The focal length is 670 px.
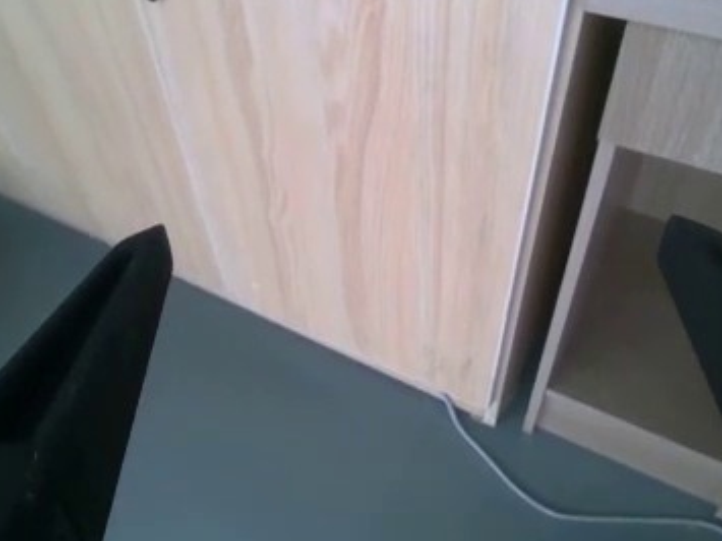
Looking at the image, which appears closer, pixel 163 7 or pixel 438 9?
pixel 438 9

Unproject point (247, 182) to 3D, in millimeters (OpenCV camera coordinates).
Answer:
(-138, -106, 800)

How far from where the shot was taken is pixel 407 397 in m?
1.02

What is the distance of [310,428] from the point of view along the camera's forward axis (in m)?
0.99

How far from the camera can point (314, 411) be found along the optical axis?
1010 mm

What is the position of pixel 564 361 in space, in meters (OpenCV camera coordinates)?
(0.281, 0.126, 0.912)

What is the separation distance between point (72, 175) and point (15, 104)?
0.429 ft

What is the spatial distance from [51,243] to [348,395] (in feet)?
2.10

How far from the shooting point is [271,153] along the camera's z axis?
742 mm

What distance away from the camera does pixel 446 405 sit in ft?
3.30

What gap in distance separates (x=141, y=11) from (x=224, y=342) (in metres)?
0.57

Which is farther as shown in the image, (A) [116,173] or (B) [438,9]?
(A) [116,173]

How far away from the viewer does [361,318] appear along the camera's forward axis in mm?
895

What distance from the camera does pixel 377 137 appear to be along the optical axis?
648mm

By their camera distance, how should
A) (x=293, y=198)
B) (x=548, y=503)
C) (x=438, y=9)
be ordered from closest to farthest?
(x=438, y=9) → (x=293, y=198) → (x=548, y=503)

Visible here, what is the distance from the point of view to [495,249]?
0.68 m

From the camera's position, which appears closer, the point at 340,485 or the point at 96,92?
the point at 96,92

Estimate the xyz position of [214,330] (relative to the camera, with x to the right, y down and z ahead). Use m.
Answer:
(-0.247, 0.103, 1.108)

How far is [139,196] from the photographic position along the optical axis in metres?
0.96

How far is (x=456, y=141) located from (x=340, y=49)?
0.13 m

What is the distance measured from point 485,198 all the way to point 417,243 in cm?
11.4

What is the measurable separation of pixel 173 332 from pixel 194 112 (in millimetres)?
468

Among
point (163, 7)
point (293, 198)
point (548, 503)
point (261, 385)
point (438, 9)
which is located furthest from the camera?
point (261, 385)
